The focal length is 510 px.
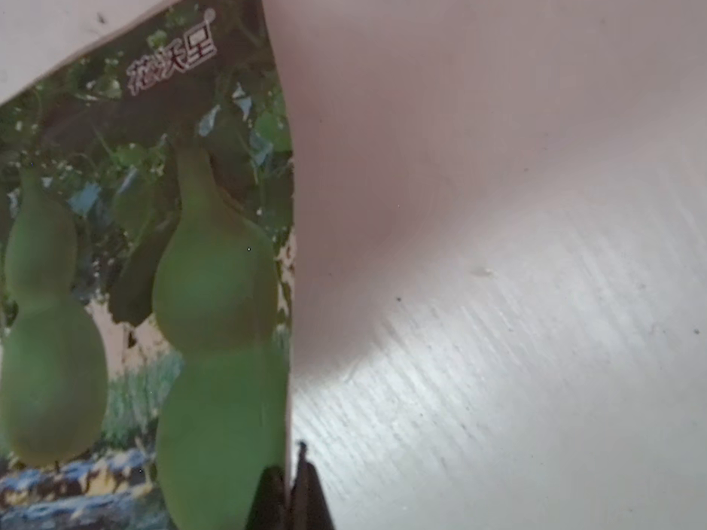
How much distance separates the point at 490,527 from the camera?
16.2cm

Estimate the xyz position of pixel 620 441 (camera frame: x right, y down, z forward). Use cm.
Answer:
(6.8, 4.1, 14.6)

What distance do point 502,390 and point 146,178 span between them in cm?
10.9

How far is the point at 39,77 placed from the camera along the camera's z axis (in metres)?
0.135

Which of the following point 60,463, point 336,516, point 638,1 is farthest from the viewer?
point 336,516

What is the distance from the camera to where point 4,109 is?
14.0cm

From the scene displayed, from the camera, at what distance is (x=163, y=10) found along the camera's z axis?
12.4cm

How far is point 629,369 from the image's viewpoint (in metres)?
0.139

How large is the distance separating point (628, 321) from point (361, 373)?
0.069 metres

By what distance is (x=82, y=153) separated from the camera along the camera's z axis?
0.430ft

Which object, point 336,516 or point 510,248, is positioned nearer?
point 510,248

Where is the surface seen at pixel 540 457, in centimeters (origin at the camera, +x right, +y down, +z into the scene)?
(5.0, 4.8, 15.1)

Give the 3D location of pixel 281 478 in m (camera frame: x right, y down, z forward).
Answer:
(-0.013, 0.034, 0.092)

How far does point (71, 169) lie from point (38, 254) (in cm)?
2.5

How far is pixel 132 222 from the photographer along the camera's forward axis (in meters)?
0.126

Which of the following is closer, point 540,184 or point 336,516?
point 540,184

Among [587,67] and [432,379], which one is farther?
[432,379]

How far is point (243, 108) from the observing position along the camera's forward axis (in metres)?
0.119

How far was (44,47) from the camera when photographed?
5.18 inches

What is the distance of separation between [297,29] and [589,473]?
13.4 centimetres

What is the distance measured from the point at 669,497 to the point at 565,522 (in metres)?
0.027

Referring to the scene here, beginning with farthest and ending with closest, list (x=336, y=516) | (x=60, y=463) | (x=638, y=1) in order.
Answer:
1. (x=336, y=516)
2. (x=60, y=463)
3. (x=638, y=1)
